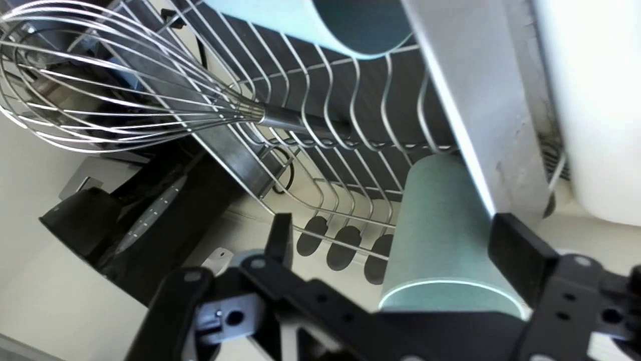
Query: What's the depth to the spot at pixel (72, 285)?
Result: Its depth is about 1.077 m.
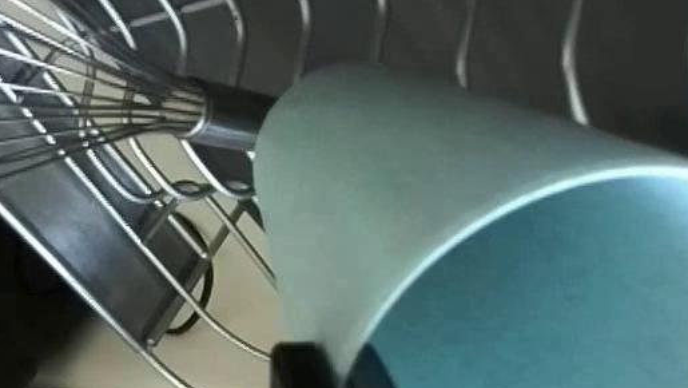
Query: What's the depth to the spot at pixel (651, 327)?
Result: Its depth is about 0.211 m.
